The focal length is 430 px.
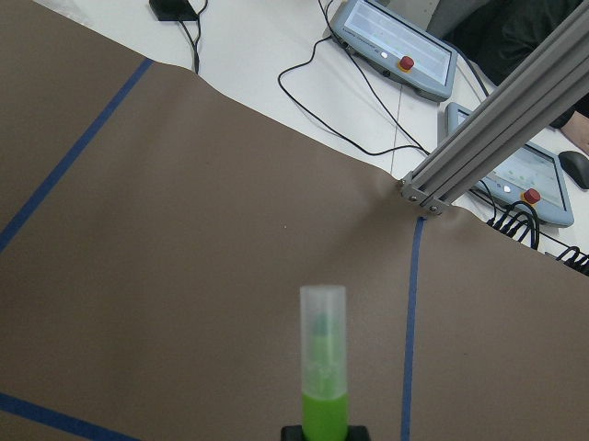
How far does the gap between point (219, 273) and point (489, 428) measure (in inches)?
12.82

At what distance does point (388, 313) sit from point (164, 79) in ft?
1.266

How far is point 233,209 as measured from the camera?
0.464 m

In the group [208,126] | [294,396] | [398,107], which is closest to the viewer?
[294,396]

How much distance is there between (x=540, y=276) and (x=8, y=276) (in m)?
0.640

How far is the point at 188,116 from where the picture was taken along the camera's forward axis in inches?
20.02

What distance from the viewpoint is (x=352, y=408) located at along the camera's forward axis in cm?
40.1

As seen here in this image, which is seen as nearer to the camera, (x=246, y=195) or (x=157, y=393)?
(x=157, y=393)

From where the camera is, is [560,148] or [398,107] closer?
[398,107]

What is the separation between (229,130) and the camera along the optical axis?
0.523 meters

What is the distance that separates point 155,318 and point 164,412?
3.08 inches

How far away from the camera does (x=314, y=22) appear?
93.3cm

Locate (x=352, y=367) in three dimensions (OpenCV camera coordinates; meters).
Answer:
(0.057, 0.143, 0.423)

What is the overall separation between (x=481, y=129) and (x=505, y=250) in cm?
22.1

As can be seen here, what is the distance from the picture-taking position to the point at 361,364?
1.406 ft

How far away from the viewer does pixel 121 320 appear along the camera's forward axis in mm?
362

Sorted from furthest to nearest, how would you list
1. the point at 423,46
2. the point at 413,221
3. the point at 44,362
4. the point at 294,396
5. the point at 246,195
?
the point at 423,46
the point at 413,221
the point at 246,195
the point at 294,396
the point at 44,362

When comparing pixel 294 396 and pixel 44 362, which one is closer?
pixel 44 362

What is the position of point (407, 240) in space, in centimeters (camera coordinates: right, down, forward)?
(14.3, 2.3, 54.2)

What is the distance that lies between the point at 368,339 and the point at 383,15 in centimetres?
84.7

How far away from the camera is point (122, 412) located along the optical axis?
328 millimetres

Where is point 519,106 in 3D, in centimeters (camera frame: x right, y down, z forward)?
(23.2, -12.0, 43.9)

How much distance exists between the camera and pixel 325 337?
14.7 cm
